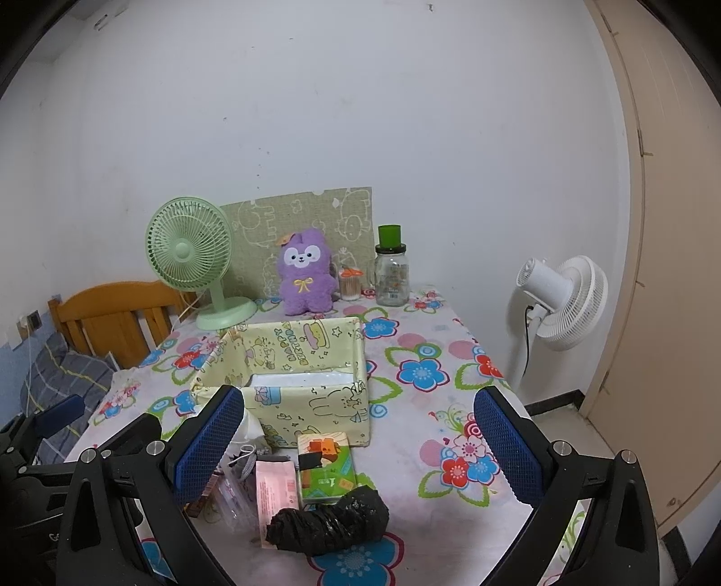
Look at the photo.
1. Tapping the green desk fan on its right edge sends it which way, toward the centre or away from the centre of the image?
away from the centre
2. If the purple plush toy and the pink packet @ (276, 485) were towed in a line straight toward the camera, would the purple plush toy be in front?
no
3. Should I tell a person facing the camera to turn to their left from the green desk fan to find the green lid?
yes
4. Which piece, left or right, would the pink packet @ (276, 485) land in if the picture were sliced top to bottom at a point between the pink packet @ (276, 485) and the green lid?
left
